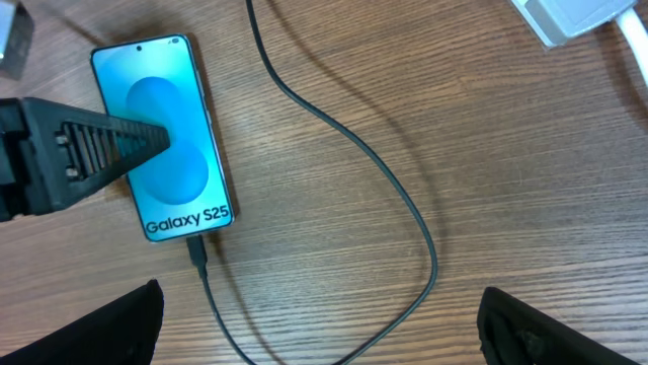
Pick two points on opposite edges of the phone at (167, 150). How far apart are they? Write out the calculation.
True size ≈ 15.1 cm
Opposite edges: (137, 41), (191, 233)
Size in the image = √((191 − 137)² + (233 − 41)²) = 199 px
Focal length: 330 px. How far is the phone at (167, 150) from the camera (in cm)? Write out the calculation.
Depth = focal length × true size ÷ size in the image = 330 × 15.1 ÷ 199 = 25.0 cm
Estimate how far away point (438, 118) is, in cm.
21.3
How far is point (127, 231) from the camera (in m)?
0.295
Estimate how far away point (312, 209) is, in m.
0.247
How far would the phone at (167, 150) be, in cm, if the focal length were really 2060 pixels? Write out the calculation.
Depth = focal length × true size ÷ size in the image = 2060 × 15.1 ÷ 199 = 156.3 cm
